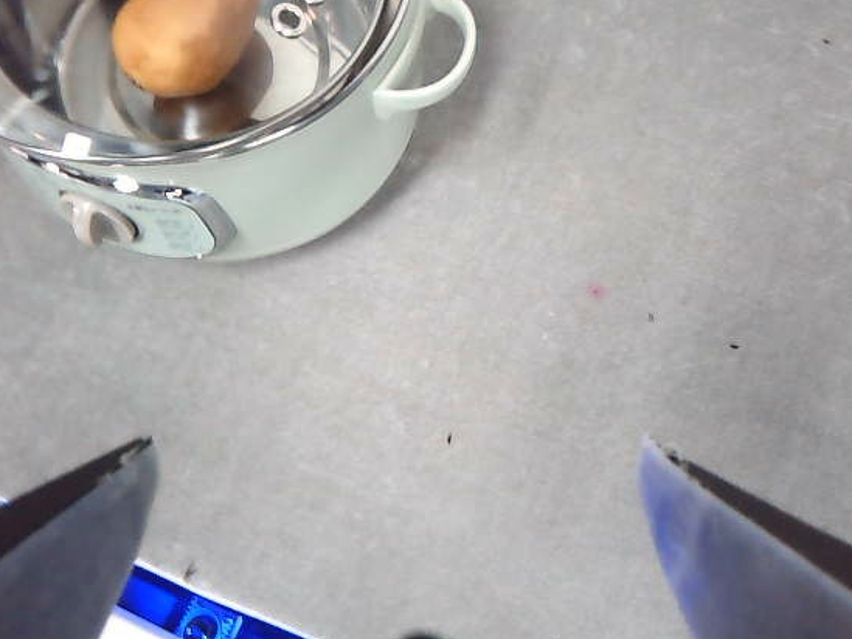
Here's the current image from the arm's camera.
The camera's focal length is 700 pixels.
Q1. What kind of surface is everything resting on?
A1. A plain grey, speckled surface.

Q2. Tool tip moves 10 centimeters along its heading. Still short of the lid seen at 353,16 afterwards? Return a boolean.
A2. true

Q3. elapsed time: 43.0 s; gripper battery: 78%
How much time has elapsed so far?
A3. So far, 43.0 seconds have elapsed.

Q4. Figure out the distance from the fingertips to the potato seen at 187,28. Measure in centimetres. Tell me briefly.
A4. roughly 32.2 centimeters

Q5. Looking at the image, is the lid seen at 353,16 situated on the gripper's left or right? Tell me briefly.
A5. Left, judging by the image.

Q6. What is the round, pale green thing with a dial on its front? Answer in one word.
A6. Cooker

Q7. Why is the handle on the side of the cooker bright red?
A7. It isn't red; it's pale green.

